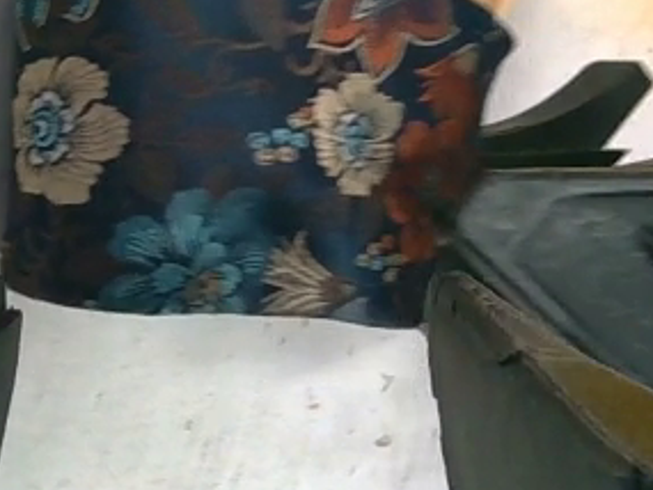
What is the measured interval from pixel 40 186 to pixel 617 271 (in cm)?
10.0

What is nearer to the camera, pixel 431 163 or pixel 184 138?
pixel 184 138

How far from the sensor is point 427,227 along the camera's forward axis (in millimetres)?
196

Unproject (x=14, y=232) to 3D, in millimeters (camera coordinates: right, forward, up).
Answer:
(-52, 163, 2)

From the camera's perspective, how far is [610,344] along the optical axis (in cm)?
18.0

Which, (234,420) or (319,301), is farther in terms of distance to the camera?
(234,420)

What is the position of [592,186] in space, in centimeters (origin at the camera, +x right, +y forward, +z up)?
(4.5, 17.5, 1.0)

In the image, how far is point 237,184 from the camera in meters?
0.16

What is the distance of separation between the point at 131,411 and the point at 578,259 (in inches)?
4.38

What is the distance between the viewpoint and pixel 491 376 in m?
0.12

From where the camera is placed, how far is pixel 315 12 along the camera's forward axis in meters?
0.17

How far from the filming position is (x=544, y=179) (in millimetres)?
171

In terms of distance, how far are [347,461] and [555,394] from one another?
0.24 meters

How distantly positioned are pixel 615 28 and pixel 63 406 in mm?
332

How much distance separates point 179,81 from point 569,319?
78mm

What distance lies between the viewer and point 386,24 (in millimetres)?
180

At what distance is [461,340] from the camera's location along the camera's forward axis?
0.430 ft

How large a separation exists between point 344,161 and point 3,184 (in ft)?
0.21

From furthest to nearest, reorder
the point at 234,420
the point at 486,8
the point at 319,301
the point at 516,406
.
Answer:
the point at 234,420 → the point at 486,8 → the point at 319,301 → the point at 516,406

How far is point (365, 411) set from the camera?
1.101ft

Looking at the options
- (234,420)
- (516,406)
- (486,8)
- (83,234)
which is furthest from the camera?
(234,420)

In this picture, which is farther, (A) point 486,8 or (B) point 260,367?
(B) point 260,367

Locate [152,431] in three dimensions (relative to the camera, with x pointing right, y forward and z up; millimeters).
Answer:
(-42, 241, -45)
